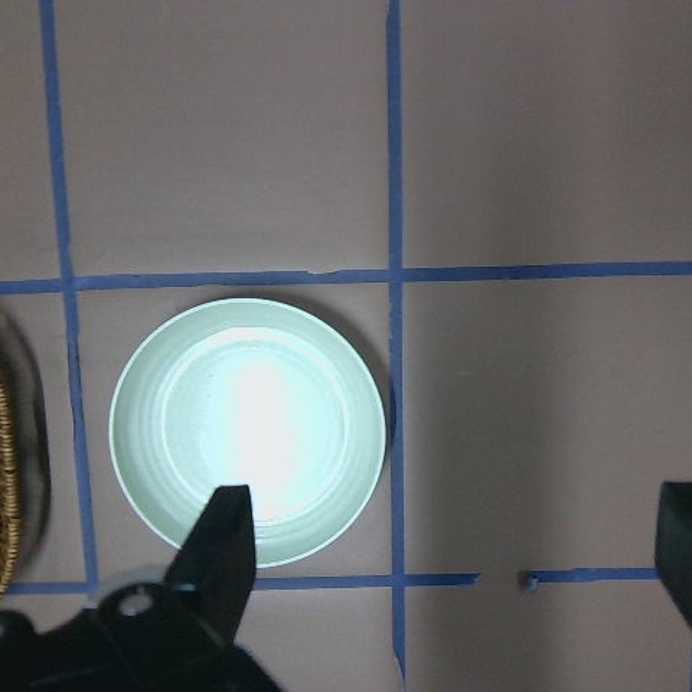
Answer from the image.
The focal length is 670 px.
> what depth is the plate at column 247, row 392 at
499 mm
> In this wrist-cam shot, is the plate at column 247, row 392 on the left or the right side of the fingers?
left
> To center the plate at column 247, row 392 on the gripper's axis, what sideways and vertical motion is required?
left by 136 mm; down by 68 mm
